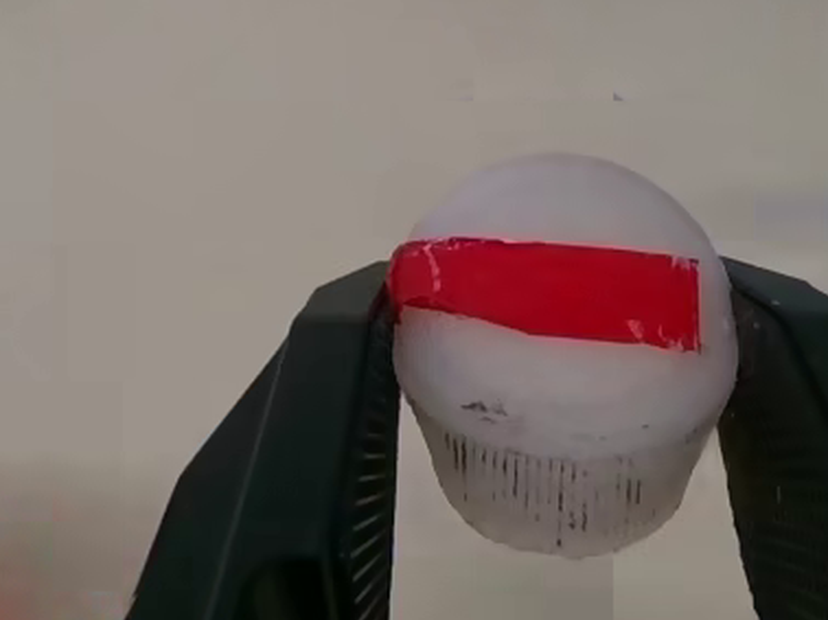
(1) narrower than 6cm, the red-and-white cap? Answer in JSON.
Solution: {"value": true}
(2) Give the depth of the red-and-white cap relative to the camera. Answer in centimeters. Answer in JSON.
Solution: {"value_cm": 7.4}
